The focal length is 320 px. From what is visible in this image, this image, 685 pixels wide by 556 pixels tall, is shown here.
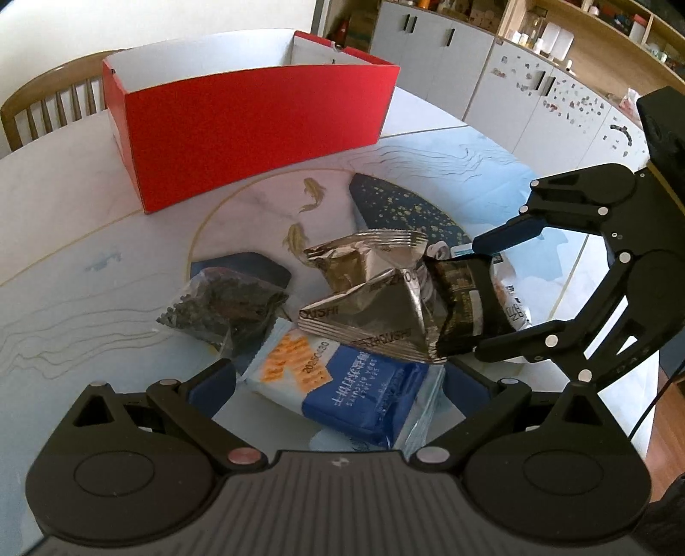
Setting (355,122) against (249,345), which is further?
(355,122)

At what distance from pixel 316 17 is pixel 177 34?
227.1 centimetres

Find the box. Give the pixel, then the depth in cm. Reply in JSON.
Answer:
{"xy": [256, 128], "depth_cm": 24.4}

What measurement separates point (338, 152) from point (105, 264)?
267 millimetres

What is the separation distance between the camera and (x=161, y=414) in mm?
76

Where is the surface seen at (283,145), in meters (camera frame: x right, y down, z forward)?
(-0.052, -0.132, 0.281)

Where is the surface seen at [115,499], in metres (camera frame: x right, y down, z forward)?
(-0.040, 0.038, 0.036)

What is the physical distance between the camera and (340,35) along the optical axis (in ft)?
7.416

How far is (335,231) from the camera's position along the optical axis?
0.261 metres

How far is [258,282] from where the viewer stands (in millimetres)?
185

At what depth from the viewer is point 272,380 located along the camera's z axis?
0.455 ft

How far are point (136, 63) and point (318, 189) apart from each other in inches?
11.40

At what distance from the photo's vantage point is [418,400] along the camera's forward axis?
5.04 inches

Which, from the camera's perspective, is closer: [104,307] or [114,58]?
[104,307]

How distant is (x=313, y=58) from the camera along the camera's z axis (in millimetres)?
370

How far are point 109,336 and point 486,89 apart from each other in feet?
7.440

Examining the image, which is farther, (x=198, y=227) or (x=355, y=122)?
(x=355, y=122)

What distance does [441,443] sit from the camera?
0.205 ft
